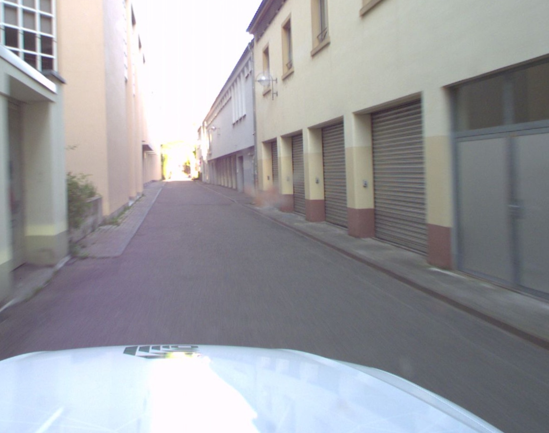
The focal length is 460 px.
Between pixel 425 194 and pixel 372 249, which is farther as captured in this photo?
pixel 372 249

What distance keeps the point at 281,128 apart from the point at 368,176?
6864 millimetres

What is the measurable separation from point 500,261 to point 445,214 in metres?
1.11

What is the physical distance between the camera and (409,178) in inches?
388

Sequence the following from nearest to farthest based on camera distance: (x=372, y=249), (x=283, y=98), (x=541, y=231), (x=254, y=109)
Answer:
(x=541, y=231) → (x=372, y=249) → (x=283, y=98) → (x=254, y=109)

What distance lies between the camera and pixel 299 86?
15.0m

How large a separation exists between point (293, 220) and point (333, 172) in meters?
1.96

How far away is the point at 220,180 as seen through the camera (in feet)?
152

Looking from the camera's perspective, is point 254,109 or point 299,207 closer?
point 299,207

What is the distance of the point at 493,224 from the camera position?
7305 mm

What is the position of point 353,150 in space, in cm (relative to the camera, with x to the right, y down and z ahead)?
(169, -154, 1127)

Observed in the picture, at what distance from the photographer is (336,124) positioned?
44.2 ft

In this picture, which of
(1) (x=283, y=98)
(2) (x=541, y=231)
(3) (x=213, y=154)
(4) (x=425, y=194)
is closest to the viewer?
(2) (x=541, y=231)

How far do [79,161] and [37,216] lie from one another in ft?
19.4

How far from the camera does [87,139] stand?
12183mm

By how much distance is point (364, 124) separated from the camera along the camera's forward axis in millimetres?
11243

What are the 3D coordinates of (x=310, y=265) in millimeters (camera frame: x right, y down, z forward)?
(498, 758, 7961)

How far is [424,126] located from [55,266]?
640 cm

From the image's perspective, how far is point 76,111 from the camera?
39.5 ft

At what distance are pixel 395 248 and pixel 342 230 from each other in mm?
2725

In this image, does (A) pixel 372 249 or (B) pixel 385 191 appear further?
(B) pixel 385 191

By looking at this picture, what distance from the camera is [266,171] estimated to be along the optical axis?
21.2 m

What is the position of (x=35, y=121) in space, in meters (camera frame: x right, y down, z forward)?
(-3.82, -1.49, 6.62)
